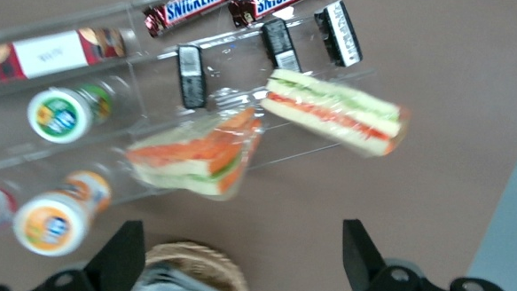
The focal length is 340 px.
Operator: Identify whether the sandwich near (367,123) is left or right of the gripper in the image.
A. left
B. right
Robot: B. right
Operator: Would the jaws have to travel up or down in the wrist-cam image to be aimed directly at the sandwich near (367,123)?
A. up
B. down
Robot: A. up
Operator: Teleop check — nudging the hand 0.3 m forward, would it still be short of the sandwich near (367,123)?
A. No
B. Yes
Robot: A. No
